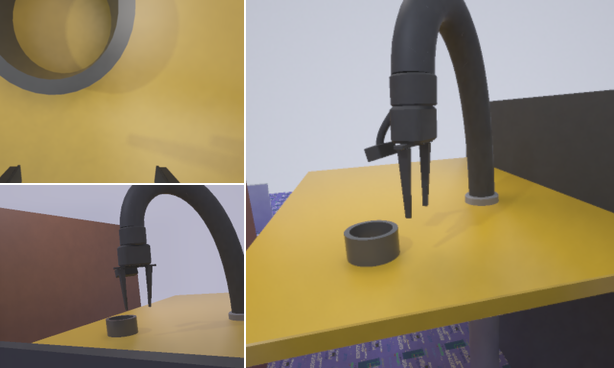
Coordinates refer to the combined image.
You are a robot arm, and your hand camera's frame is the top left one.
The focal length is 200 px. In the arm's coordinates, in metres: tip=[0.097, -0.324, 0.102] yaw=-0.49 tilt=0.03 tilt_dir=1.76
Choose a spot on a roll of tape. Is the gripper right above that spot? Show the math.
Roll of tape: pixel (14, 61)
Where the gripper would land: (91, 123)
Error right in the picture: about -0.047 m
Error up in the picture: about 0.053 m
Picture right, in the arm's axes = (cos(yaw), sin(yaw)) = (cos(-0.49), sin(-0.49)) = (0.882, -0.471)
Picture up, in the arm's axes = (-sin(yaw), cos(yaw)) = (0.471, 0.882)
Move = error right * picture right + error up * picture up = -0.047 * (0.882, -0.471) + 0.053 * (0.471, 0.882) = (-0.016, 0.069) m
Goal = tip + move = (0.097, -0.324) + (-0.016, 0.069) = (0.081, -0.255) m
Length of the move = sqrt((-0.016)^2 + 0.069^2) = 0.071 m
Lined up (within 0.02 m)? 0.071 >= 0.02, so no
